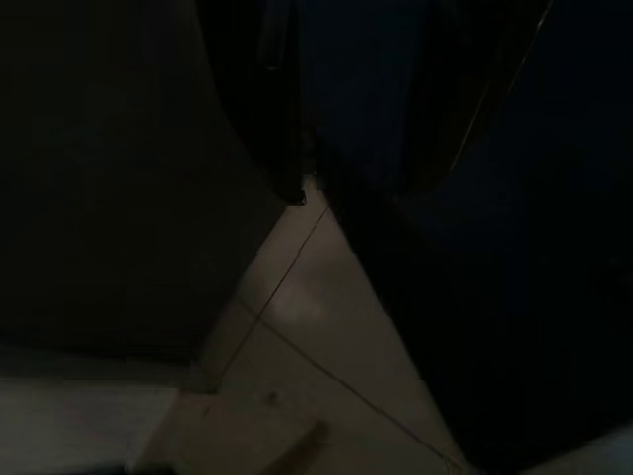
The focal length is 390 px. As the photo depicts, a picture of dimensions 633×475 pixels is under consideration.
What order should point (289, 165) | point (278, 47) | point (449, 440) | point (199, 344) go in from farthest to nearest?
point (199, 344)
point (449, 440)
point (289, 165)
point (278, 47)

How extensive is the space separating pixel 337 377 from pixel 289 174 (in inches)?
27.03

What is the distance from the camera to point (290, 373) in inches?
30.49

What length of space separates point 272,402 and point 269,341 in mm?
115

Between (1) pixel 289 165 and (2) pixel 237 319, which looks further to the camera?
(2) pixel 237 319

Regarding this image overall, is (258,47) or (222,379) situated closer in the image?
(258,47)

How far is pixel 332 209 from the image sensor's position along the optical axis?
2.793ft

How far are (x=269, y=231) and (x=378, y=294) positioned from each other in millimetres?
272

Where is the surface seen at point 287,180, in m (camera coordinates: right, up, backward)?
(-0.008, 0.015, -0.097)

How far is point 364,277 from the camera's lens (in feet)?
2.53

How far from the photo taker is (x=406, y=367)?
675 millimetres

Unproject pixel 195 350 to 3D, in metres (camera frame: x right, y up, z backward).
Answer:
(-0.253, -0.220, -0.812)

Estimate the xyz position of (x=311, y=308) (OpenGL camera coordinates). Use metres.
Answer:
(-0.019, -0.130, -0.798)

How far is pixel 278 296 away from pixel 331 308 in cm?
12.6

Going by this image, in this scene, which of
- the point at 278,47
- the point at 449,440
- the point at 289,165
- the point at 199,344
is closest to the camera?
the point at 278,47

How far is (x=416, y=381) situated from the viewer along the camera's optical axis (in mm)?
658

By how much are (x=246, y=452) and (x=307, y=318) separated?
0.28 m

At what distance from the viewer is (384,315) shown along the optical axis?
2.382 ft

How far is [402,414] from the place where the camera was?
2.140 ft

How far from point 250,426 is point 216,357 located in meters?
0.16

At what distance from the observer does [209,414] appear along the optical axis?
0.82 meters

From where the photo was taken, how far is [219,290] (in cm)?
79.1

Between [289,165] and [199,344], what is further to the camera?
[199,344]
